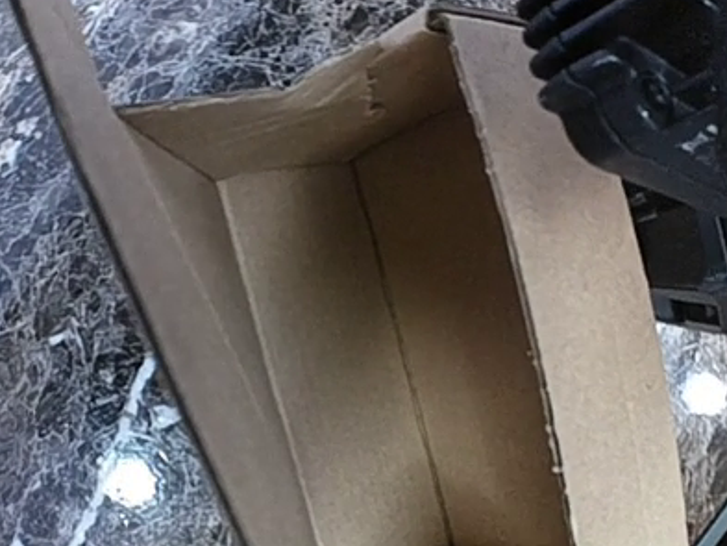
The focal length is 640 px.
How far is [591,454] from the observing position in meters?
0.107

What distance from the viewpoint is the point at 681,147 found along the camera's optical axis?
70 millimetres

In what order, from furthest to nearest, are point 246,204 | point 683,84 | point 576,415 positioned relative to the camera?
1. point 246,204
2. point 576,415
3. point 683,84

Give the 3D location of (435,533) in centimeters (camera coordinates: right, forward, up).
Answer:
(2.5, 20.1, -8.8)

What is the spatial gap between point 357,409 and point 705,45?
0.483 feet

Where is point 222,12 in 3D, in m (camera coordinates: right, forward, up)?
(-0.057, 0.244, 0.108)

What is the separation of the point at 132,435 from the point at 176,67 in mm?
148

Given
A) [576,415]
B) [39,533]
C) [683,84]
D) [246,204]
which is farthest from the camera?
[39,533]

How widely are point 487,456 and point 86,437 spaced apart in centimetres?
15.4

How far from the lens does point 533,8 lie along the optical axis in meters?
0.080

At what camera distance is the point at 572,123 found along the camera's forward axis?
0.075m

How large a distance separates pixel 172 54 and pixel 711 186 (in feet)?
0.723

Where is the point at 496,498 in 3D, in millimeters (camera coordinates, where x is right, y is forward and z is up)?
(43, 189, -71)

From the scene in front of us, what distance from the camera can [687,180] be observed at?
3.07 inches

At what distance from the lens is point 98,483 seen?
227 mm

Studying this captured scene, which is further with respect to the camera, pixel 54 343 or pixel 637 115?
pixel 54 343

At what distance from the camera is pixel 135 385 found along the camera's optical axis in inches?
9.08

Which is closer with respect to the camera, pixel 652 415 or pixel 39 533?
pixel 652 415

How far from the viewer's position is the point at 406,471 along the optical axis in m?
0.197

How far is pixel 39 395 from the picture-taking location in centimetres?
23.0

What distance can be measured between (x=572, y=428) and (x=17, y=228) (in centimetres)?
22.7

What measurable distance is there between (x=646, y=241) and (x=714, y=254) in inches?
0.76
